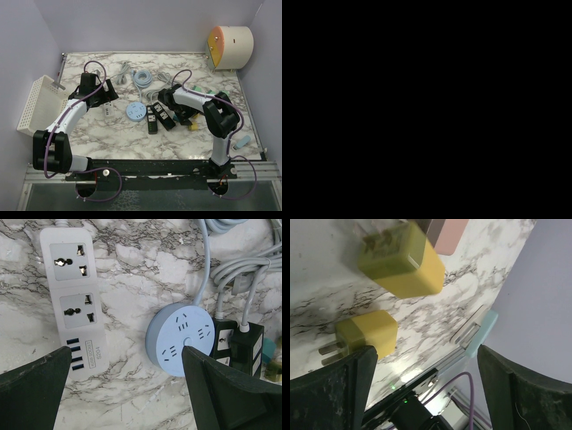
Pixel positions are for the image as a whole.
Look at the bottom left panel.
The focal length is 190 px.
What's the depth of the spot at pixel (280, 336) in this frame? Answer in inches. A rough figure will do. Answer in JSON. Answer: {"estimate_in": 18}
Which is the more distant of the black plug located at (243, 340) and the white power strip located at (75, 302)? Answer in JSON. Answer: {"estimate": "black plug"}
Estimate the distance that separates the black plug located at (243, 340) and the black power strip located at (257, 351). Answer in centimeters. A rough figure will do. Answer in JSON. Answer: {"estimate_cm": 4}
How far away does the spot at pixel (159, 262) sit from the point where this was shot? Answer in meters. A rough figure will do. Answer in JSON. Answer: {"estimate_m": 0.26}
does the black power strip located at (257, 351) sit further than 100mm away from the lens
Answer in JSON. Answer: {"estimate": true}
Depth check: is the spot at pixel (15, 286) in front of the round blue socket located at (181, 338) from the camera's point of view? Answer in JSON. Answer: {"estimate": true}
